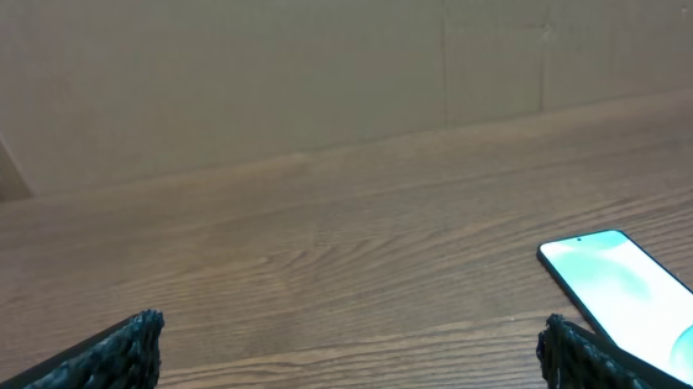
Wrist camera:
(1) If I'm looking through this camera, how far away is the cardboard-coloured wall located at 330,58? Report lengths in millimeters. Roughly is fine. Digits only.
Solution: 562
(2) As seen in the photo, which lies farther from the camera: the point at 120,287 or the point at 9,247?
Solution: point at 9,247
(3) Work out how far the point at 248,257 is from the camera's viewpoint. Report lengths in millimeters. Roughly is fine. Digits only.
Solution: 408
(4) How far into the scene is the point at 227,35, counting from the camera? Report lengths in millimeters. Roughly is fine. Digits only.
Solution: 543
